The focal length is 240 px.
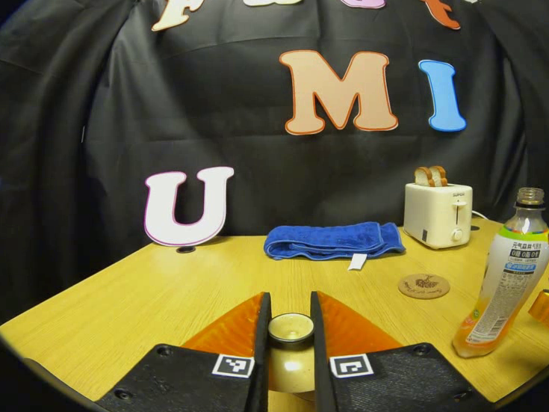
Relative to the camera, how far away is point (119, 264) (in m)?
0.46

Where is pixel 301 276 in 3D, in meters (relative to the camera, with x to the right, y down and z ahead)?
(0.048, 0.149, 0.426)

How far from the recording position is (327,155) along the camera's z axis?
0.67 m

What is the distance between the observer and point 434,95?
57.1 cm

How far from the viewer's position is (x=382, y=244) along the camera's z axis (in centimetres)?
47.6

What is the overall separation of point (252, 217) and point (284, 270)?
31.0 centimetres

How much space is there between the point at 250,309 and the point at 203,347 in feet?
0.16

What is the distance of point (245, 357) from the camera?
0.08 m

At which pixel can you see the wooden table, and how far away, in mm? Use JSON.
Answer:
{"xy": [151, 296], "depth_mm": 337}

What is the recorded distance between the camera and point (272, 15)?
58.7cm

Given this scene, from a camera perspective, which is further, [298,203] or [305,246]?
[298,203]

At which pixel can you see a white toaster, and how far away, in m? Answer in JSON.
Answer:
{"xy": [438, 214], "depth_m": 0.421}

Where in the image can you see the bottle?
(506, 274)

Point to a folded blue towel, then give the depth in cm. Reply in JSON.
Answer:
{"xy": [334, 241], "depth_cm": 54.0}

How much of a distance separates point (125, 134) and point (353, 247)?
803 millimetres

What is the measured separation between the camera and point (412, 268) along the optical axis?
38.1 centimetres

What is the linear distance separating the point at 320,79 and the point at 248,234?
1.941 feet

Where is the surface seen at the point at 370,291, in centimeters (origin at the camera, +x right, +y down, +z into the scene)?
(14.7, 15.6, 33.6)

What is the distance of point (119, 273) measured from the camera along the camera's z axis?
0.41m

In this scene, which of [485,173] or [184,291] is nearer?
[184,291]

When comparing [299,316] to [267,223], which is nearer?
[299,316]

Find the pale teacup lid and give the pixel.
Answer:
[290, 360]

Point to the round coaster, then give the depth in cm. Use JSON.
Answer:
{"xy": [423, 286], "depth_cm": 30.4}
